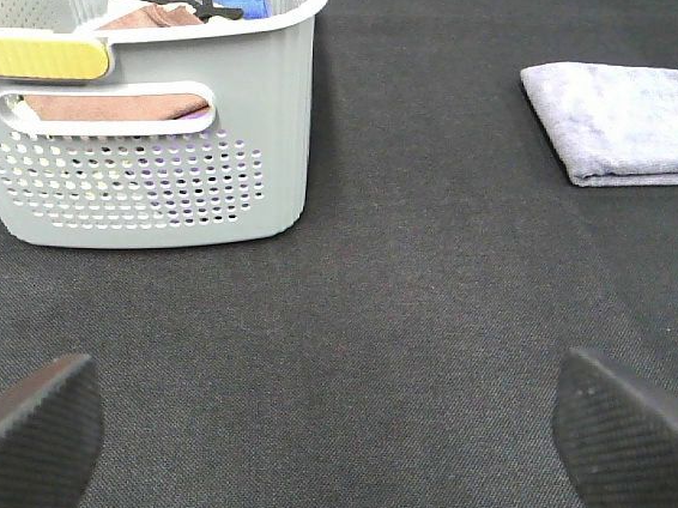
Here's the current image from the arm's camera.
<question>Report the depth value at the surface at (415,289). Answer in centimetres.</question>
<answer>42.0</answer>
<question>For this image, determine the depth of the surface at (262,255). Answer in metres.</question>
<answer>0.433</answer>
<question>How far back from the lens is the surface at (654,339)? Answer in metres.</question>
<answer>0.406</answer>
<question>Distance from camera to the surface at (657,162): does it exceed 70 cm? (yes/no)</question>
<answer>No</answer>
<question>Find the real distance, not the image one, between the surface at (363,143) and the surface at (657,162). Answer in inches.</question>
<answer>9.4</answer>
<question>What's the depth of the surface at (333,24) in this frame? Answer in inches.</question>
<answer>24.8</answer>
